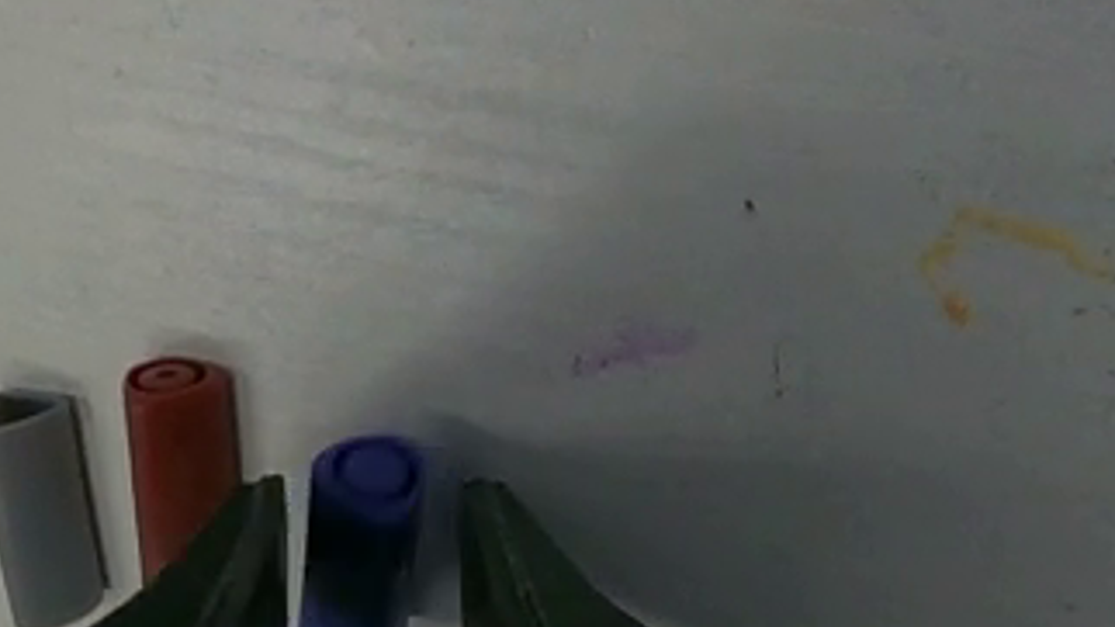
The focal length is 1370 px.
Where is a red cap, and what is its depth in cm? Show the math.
Pixel: (178, 462)
Edges: (133, 471), (240, 460)
Apparent size = √((240 - 133)² + (471 - 460)²) = 108 px
True size ≈ 1.3 cm
Depth = focal length × true size / apparent size = 1370 × 1.3 / 108 = 16.5 cm
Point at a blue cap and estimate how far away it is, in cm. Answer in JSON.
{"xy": [361, 562], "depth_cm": 14.5}
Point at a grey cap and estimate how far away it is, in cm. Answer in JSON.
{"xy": [39, 510], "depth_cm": 17.2}
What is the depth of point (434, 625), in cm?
16.0
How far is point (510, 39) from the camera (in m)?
0.132
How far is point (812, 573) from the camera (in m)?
0.136
